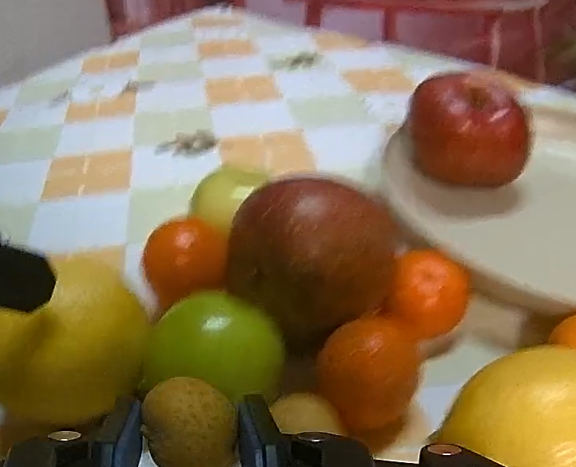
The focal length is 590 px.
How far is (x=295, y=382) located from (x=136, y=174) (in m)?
0.194

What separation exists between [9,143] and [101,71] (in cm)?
14.7

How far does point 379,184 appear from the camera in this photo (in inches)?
13.35

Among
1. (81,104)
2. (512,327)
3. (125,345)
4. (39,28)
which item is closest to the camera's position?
(125,345)

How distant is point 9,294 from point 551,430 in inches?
6.12

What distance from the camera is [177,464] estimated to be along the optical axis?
134mm

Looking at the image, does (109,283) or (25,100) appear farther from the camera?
(25,100)

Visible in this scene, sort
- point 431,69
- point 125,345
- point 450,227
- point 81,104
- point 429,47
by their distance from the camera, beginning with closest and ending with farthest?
1. point 125,345
2. point 450,227
3. point 81,104
4. point 431,69
5. point 429,47

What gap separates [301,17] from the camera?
0.918 meters

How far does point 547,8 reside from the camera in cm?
94.1

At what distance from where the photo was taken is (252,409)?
127mm

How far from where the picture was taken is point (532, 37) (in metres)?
0.970

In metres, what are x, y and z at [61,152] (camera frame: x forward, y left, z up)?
(0.390, 0.155, 0.058)

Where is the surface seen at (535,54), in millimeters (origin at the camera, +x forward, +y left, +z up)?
(990, -459, 325)

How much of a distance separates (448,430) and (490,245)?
0.470 ft

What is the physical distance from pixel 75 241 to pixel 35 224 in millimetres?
35

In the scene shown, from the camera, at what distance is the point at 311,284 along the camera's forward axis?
19.9 cm

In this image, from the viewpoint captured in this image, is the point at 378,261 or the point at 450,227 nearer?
the point at 378,261

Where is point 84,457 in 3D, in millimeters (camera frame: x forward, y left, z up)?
(97, 36, -40)

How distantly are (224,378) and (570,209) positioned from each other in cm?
22.7

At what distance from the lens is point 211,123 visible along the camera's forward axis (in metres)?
0.414

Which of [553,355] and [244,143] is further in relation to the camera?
[244,143]

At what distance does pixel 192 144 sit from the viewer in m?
0.387
